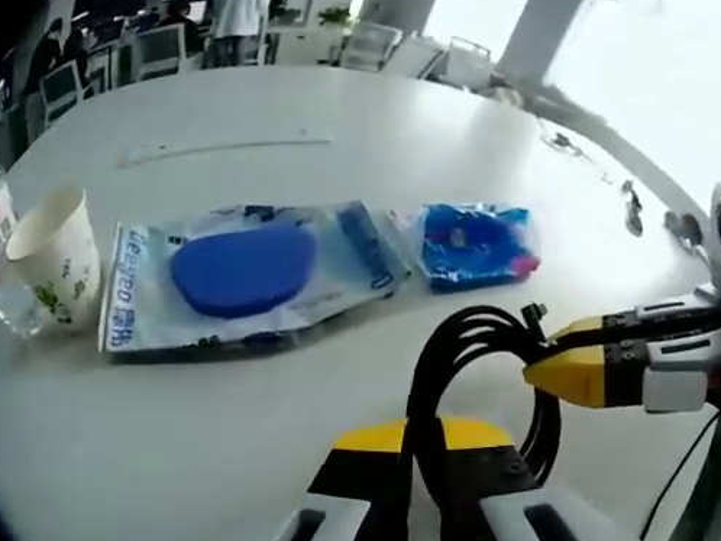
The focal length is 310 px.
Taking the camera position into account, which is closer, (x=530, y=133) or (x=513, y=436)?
(x=513, y=436)

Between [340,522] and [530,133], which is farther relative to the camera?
[530,133]

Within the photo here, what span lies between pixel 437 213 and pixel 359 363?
0.13 meters

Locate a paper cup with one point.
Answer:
[55, 259]

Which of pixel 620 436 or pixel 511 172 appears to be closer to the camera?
pixel 620 436

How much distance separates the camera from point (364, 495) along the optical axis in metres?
0.06

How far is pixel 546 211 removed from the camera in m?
0.38

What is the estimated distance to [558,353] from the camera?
124 millimetres

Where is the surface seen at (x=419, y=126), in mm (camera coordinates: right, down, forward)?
(96, -259, 500)

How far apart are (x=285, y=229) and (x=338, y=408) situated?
0.464ft

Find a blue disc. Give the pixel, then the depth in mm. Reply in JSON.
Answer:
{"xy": [242, 271], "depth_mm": 199}

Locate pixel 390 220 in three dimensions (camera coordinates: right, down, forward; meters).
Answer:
(0.027, -0.047, 0.284)

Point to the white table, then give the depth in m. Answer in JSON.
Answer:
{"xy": [181, 424], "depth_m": 0.132}

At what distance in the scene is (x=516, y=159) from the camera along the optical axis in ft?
1.67

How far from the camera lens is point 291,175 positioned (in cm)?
30.9

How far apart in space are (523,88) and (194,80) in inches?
88.12

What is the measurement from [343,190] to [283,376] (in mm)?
202

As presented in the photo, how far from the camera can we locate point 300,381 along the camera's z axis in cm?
16.5

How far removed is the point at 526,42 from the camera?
189.5 cm

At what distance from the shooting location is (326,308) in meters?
0.19
